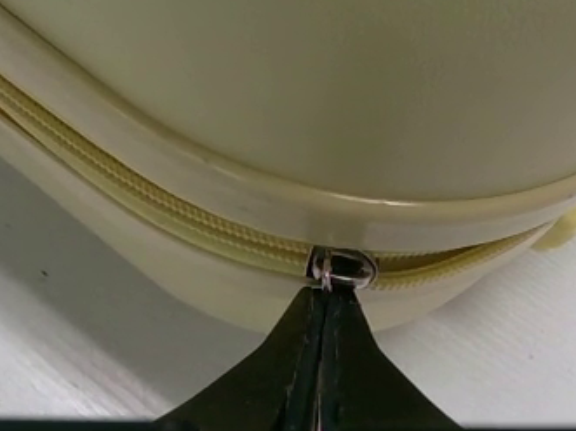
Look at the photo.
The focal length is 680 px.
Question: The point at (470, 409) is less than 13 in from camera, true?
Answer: yes

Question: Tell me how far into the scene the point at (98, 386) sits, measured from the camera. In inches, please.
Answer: about 9.4 in

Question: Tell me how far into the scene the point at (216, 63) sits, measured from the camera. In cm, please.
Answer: about 10.5 cm

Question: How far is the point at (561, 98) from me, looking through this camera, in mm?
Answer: about 108 mm

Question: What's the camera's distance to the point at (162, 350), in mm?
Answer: about 247 mm

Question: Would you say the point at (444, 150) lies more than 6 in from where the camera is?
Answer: no

